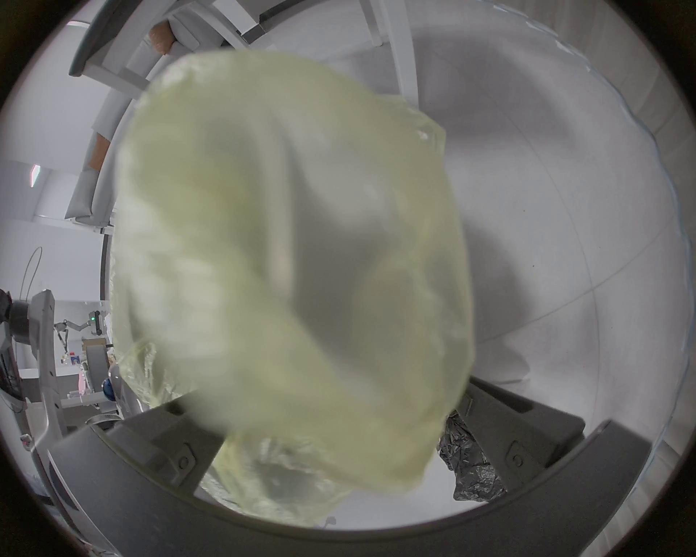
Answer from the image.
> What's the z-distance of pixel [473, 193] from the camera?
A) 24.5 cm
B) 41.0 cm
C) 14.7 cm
A
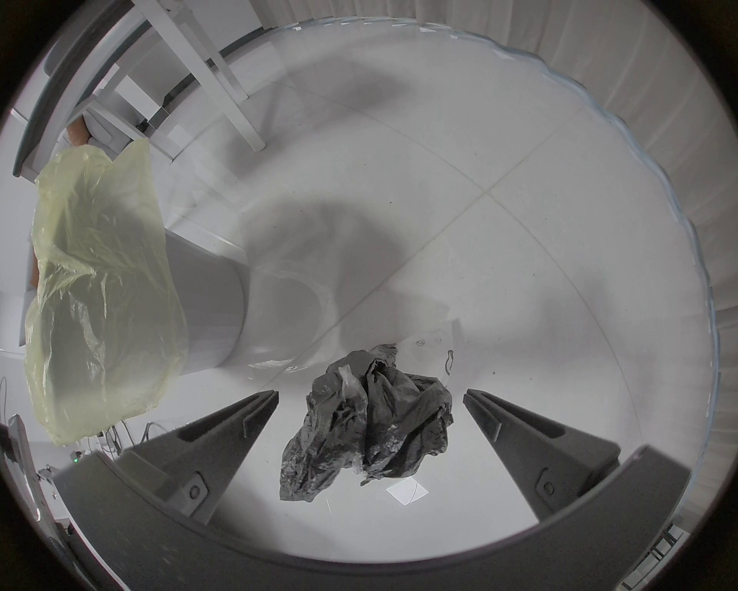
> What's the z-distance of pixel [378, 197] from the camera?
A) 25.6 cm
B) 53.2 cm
A
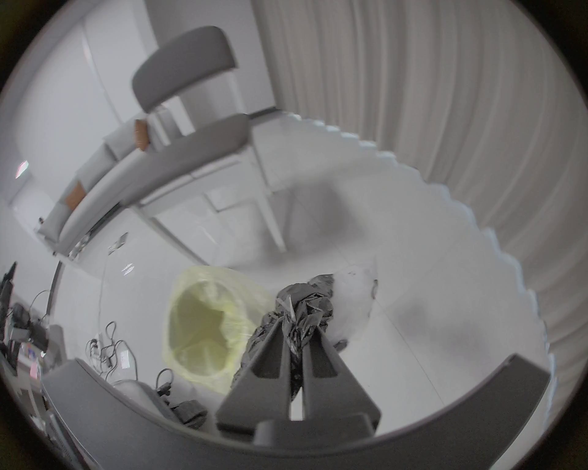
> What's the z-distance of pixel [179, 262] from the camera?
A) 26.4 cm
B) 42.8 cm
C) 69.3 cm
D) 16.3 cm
C
